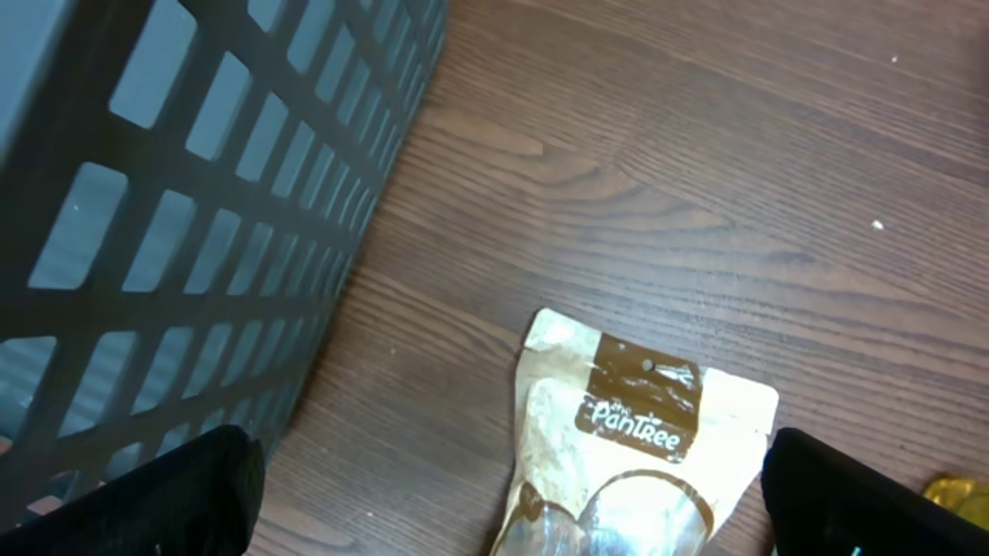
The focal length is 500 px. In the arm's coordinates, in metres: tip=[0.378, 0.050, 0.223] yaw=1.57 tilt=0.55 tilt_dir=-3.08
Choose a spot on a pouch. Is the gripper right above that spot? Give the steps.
Pouch: pixel (649, 440)
Going straight down, the gripper lands at: (506, 366)
Gap right in the image ≈ 0.087 m
Gap up in the image ≈ -0.042 m
Image right, in the arm's axes = (cos(yaw), sin(yaw)) = (cos(1.57), sin(1.57)) = (0.001, 1.000)
Image up, in the arm's axes = (-sin(yaw), cos(yaw)) = (-1.000, 0.001)
Move = gap right * image right + gap up * image up = 0.087 * (0.001, 1.000) + (-0.042) * (-1.000, 0.001) = (0.042, 0.087) m
New position = tip + move = (0.378, 0.050) + (0.042, 0.087) = (0.420, 0.137) m
Length of the move = sqrt(0.042^2 + 0.087^2) = 0.097 m
Lined up (within 0.02 m)? 0.097 >= 0.02, so no
